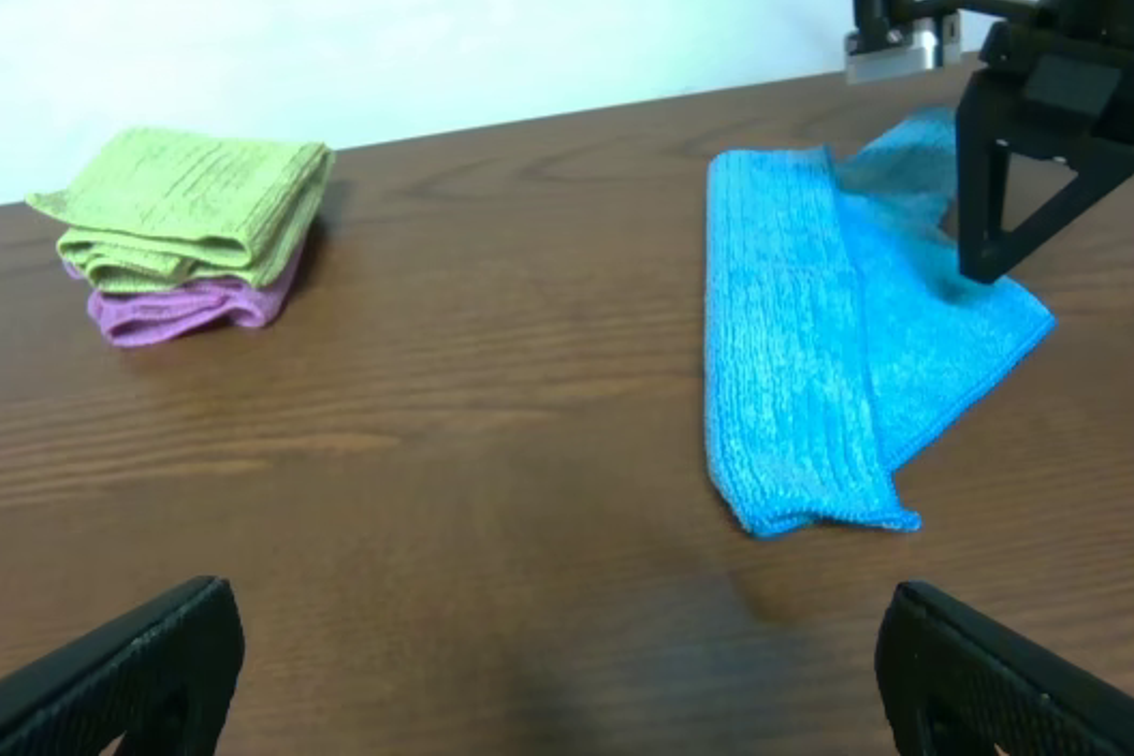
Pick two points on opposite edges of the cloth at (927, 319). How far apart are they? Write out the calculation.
Actual size ≈ 16.4 cm
Opposite edges: (707, 329), (1048, 314)
Apparent size = √((1048 - 707)² + (329 - 314)²) = 341 px
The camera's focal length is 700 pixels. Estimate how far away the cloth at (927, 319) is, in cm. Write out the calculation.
Depth = focal length · actual size / apparent size = 700 · 16.4 / 341 = 33.7 cm
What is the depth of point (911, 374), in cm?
31.4
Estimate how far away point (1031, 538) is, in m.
0.256
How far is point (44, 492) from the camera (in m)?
0.325
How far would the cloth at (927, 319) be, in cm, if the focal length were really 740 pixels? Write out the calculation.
Depth = focal length · actual size / apparent size = 740 · 16.4 / 341 = 35.6 cm
